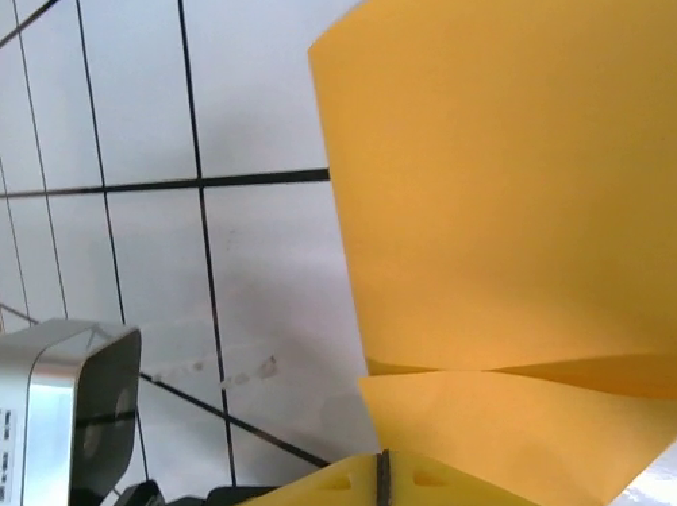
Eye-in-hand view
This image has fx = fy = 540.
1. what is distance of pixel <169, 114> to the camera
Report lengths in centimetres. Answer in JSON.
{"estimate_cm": 22.7}
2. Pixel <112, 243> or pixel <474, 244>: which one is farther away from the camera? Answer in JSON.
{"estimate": "pixel <112, 243>"}
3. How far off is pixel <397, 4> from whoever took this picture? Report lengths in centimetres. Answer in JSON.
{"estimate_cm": 13.5}
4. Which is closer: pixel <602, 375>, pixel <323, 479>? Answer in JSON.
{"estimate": "pixel <323, 479>"}
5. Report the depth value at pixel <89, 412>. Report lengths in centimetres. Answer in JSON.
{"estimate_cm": 12.6}
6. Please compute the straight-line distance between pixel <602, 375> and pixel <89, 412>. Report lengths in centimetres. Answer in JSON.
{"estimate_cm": 11.6}
